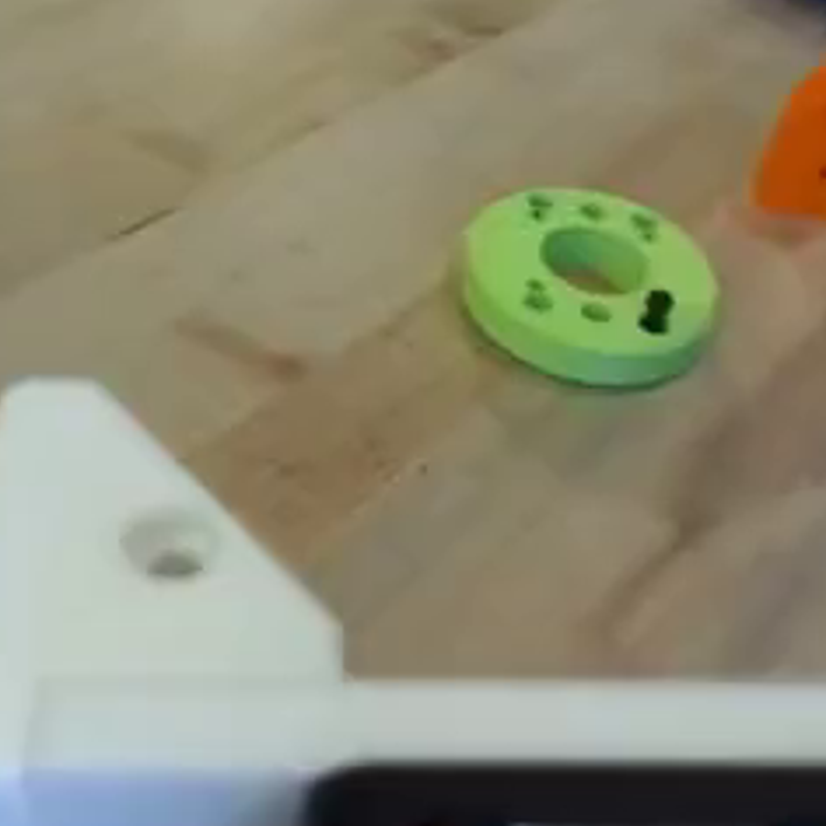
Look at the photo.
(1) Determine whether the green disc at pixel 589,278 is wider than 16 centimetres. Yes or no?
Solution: No.
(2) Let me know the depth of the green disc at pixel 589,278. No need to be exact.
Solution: It's about 18 inches away.
